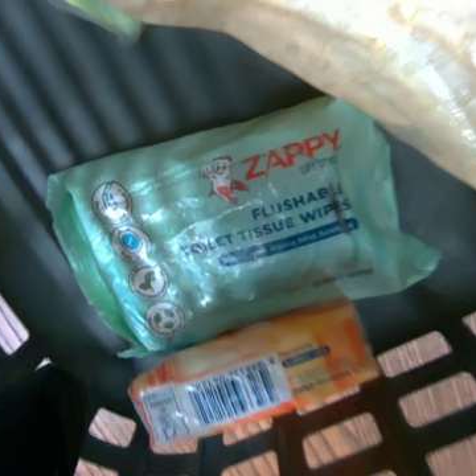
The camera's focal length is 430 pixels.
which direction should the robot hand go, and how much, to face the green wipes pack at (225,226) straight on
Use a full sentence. Centering the claw on the green wipes pack at (225,226) means moving it 1.8 cm left and 1.2 cm up.
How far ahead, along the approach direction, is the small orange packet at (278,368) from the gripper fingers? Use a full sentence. The forward offset of the small orange packet at (278,368) from the gripper's fingertips along the approach axis is 2.8 cm.
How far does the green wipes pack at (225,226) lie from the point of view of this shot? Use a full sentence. The depth of the green wipes pack at (225,226) is 14.6 cm.
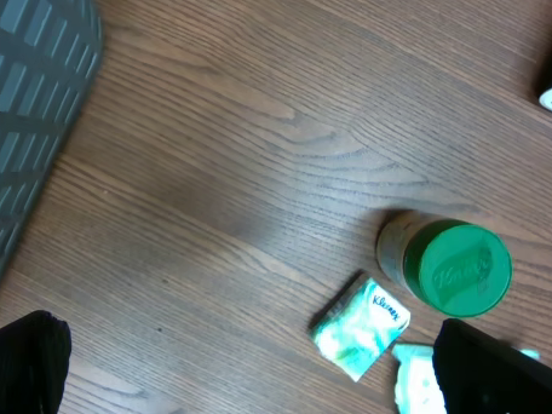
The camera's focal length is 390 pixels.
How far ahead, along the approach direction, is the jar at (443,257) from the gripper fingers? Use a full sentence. The forward offset of the jar at (443,257) from the gripper's fingertips along the approach axis is 14.9 cm.
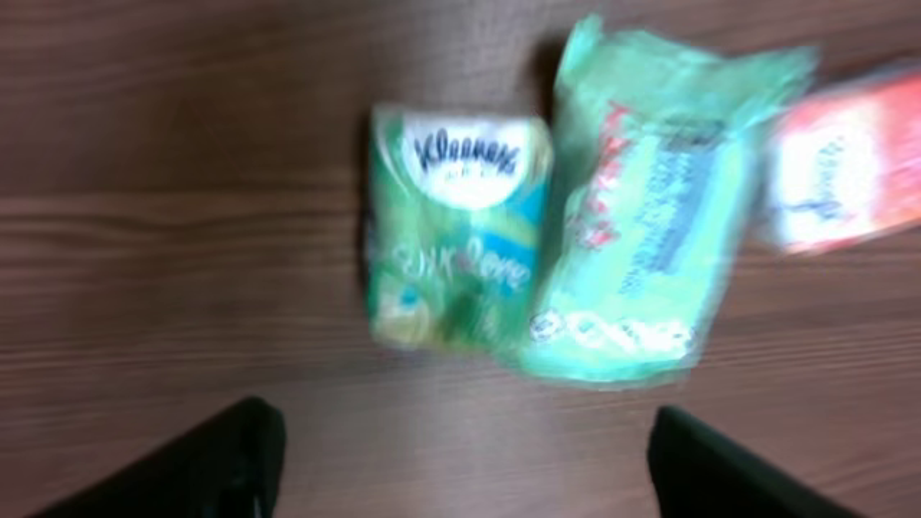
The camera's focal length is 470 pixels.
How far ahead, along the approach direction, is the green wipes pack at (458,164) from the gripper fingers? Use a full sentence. The forward offset of the green wipes pack at (458,164) from the gripper's fingertips along the approach axis is 5.7 cm.
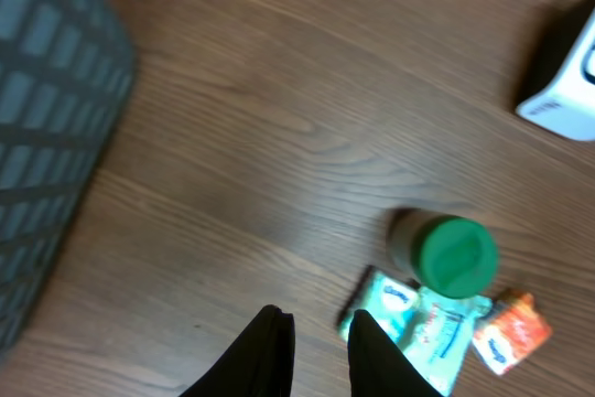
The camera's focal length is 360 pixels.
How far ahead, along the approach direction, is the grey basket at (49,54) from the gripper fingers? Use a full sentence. The forward offset of the grey basket at (49,54) from the gripper's fingertips along the approach axis is 12.6 cm.
